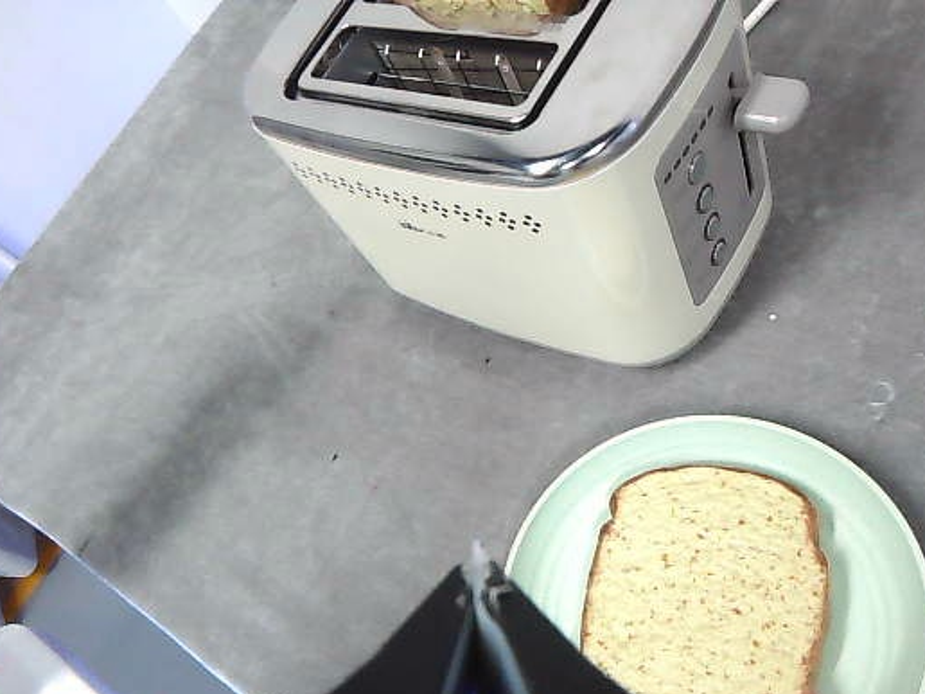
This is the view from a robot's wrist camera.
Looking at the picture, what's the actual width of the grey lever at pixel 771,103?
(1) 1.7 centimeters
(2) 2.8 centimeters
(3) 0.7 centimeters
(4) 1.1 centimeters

2

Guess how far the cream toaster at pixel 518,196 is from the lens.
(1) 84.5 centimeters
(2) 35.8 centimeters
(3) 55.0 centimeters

2

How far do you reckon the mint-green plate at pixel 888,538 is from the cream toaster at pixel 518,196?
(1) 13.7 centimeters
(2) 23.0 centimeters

2

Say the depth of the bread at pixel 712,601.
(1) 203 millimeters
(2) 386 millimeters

2

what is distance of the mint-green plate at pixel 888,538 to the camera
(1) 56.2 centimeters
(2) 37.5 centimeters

2

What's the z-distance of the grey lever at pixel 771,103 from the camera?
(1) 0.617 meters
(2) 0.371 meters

2

